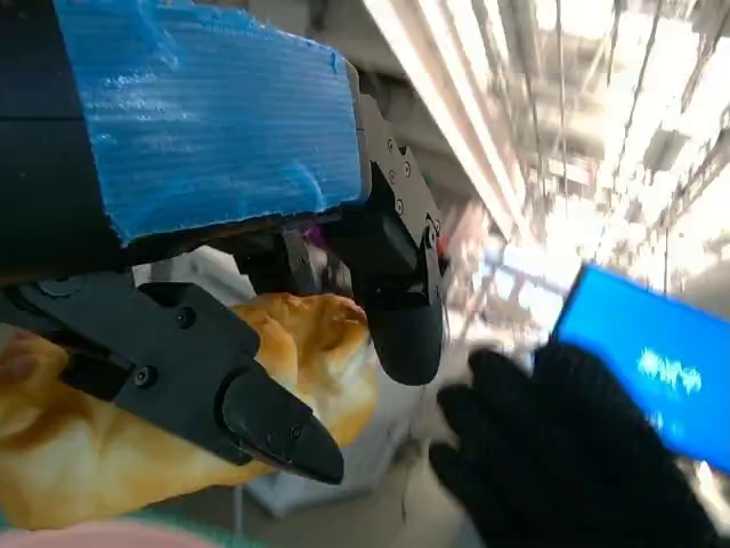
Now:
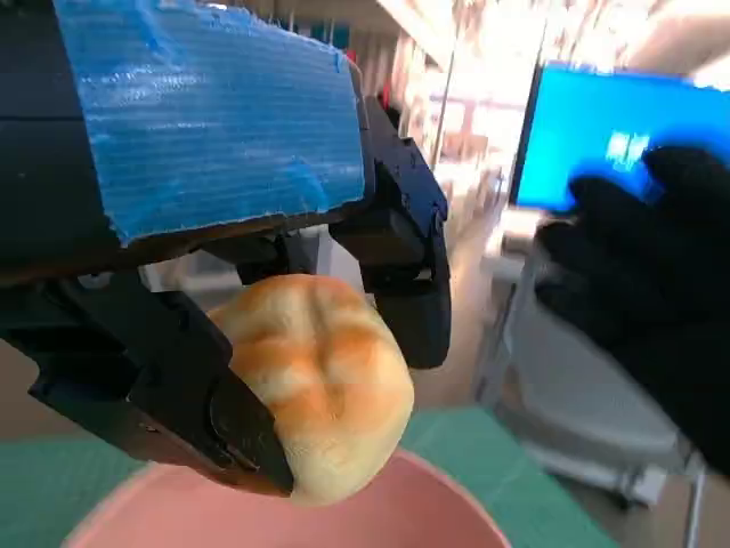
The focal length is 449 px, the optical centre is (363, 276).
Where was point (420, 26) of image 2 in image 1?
[493, 197]
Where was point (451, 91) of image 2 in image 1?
[506, 260]
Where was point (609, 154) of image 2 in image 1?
[641, 369]
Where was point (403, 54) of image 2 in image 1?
[471, 216]
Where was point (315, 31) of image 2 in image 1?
hidden
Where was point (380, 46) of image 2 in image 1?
[452, 202]
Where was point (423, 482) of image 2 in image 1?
out of view
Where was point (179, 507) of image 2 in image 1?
out of view
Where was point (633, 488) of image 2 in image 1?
out of view
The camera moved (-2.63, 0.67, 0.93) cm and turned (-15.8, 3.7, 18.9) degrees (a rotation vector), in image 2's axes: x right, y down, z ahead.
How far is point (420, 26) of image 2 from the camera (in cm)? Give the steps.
Same point in image 1: (493, 197)
Lens distortion: small
Without the rotation = (493, 197) rotated by (15.8, -3.7, -18.9) degrees = (418, 25)
Disparity in x = 418 − 420 = -2 px, too small to triangulate
Depth ≈ 454.6 cm
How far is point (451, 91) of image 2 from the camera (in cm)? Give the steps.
Same point in image 1: (506, 260)
Lens distortion: small
Without the rotation = (506, 260) rotated by (15.8, -3.7, -18.9) degrees = (449, 91)
Disparity in x = 449 − 451 = -2 px, too small to triangulate
Depth ≈ 467.0 cm
